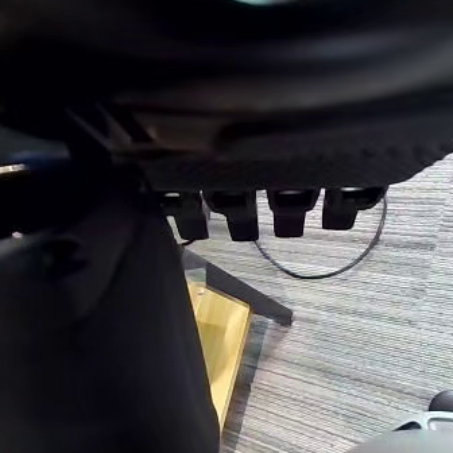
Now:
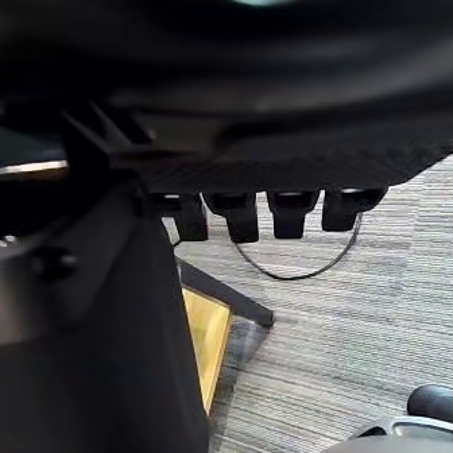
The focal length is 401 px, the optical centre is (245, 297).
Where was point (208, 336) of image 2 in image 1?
[227, 334]
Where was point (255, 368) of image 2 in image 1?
[273, 367]
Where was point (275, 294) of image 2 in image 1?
[295, 293]
